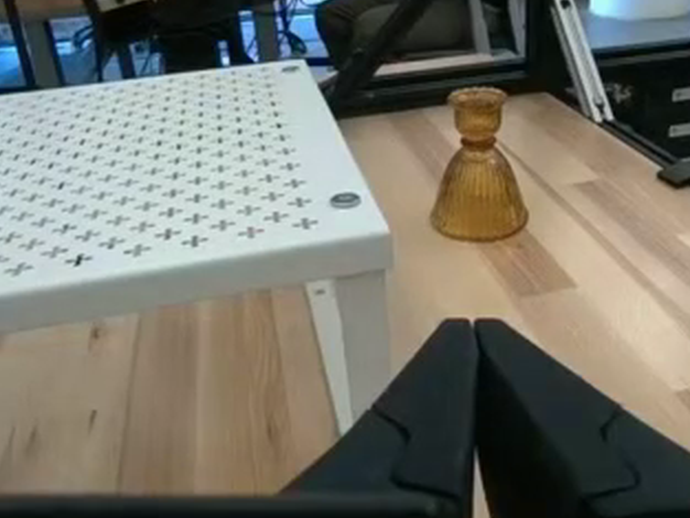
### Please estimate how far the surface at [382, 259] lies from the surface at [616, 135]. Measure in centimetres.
53.0 centimetres

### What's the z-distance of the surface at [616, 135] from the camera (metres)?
0.665 metres

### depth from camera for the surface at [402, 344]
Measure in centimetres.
40.5 centimetres

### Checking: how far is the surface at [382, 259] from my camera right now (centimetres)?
21.3 centimetres

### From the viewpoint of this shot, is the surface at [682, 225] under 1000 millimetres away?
Yes

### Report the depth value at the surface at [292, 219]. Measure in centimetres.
22.4 centimetres

